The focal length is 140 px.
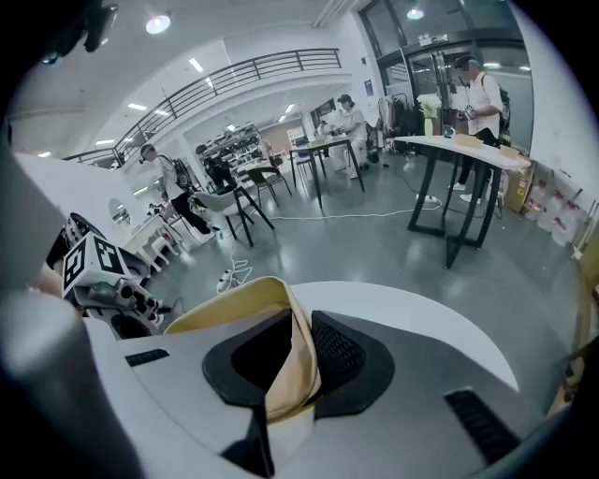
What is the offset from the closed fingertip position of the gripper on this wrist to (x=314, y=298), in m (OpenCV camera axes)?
(0.028, 0.025, 0.083)

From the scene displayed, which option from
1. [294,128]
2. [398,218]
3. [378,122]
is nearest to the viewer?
[398,218]

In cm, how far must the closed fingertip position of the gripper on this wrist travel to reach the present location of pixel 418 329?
14.9

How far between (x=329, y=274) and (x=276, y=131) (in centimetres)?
470.2

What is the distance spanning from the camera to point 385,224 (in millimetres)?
1187

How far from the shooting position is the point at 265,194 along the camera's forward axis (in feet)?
9.480

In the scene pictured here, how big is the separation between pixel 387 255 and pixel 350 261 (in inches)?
10.82

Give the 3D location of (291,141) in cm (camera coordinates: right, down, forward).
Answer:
(-26.7, -314.7, 384.8)

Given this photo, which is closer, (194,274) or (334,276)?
(334,276)

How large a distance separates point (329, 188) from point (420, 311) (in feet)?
7.432

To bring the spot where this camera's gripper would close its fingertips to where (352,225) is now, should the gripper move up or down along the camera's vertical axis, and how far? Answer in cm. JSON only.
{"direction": "up", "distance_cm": 21.9}

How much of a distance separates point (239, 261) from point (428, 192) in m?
2.392

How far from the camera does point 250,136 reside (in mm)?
3413

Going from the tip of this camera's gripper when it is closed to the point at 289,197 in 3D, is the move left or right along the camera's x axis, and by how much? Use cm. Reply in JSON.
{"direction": "left", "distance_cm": 16.9}

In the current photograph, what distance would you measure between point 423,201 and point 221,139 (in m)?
4.855

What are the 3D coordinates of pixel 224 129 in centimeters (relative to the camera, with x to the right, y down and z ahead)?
(-229.7, -343.9, 330.6)

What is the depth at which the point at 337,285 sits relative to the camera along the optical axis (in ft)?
0.638

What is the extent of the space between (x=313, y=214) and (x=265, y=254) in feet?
2.435

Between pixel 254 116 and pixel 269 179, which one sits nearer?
pixel 269 179

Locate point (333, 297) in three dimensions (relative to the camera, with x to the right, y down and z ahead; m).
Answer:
(0.046, 0.075, 0.184)

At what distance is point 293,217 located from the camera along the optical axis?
1.775 m

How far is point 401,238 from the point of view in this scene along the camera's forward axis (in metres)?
1.013

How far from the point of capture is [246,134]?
3361mm

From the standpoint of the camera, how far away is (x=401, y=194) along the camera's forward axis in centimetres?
148.0

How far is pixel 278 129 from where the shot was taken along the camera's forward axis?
371.0cm

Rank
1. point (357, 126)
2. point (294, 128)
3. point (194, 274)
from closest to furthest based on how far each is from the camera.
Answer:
point (194, 274) < point (357, 126) < point (294, 128)

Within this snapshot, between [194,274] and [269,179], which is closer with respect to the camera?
[194,274]
